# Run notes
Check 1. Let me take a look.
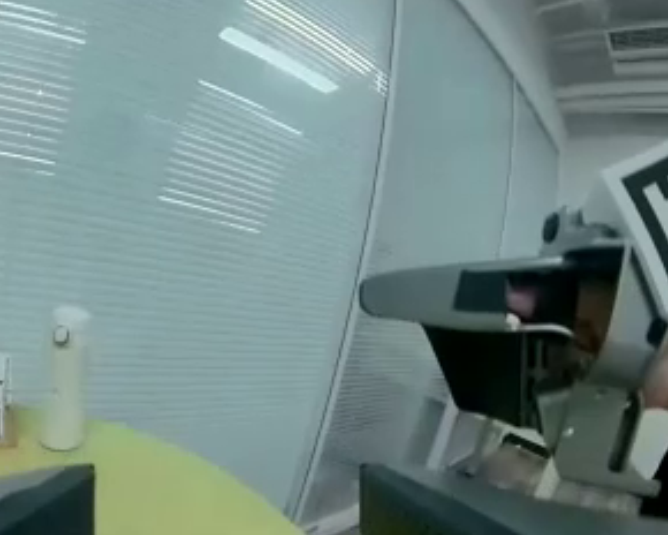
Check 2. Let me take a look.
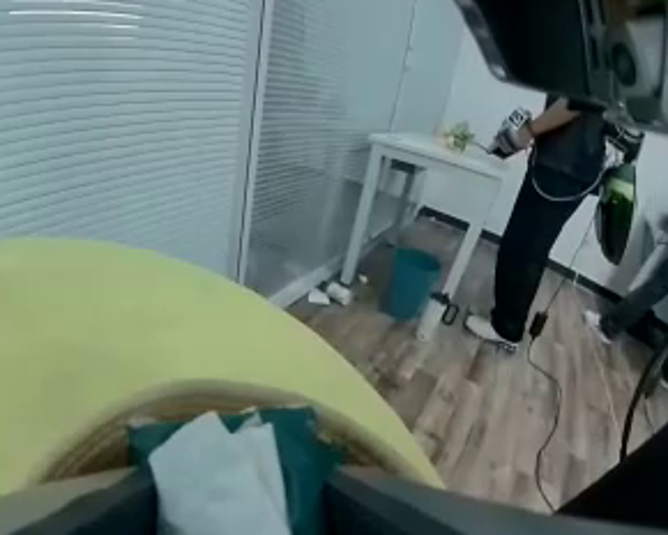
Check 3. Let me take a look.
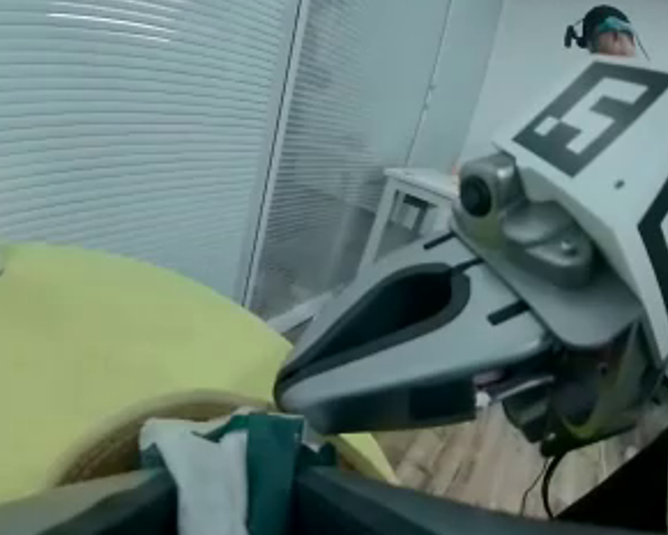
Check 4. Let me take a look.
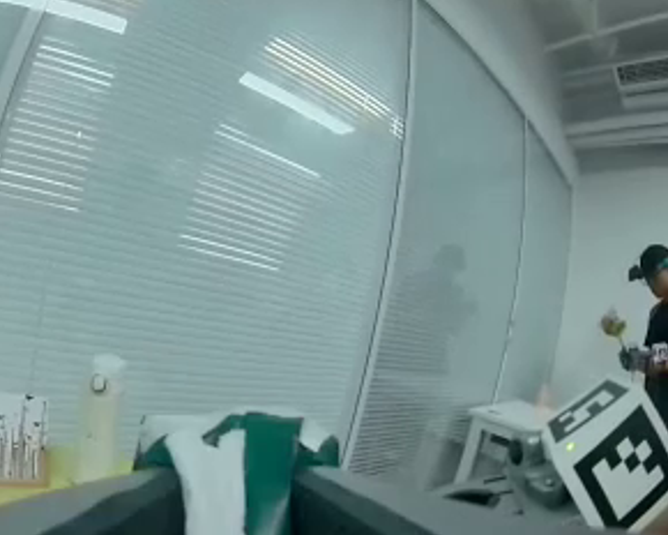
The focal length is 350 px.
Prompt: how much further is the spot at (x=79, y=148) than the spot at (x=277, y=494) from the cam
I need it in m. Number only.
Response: 0.427

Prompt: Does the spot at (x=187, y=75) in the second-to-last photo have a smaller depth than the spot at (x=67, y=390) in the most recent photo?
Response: no

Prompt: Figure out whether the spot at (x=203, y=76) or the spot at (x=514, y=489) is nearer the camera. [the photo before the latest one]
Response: spot at (x=203, y=76)

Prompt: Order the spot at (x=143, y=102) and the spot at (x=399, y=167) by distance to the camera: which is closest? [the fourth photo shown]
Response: spot at (x=143, y=102)

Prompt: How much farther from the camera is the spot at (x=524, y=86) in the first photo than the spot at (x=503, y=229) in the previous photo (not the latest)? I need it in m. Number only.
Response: 1.796

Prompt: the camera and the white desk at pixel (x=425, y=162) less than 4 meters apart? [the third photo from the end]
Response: yes

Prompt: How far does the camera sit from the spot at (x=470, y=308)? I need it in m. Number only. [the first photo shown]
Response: 0.161

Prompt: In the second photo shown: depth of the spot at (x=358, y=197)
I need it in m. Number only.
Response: 1.765

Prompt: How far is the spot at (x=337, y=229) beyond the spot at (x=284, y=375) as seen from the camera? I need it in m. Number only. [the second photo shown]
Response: 1.427

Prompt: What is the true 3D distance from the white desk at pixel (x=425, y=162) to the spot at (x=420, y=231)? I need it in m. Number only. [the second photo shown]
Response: 1.367

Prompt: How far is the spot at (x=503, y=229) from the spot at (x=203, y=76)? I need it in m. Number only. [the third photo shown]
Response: 0.751

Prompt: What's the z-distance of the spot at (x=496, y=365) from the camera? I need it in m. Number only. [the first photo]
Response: 0.189

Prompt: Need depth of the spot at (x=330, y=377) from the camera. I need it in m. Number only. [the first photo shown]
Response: 1.035

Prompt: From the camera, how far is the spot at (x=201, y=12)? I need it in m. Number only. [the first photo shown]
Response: 0.631

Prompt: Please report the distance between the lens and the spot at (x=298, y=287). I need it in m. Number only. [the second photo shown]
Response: 1.573

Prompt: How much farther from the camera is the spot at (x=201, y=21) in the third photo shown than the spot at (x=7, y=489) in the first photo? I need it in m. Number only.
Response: 0.564

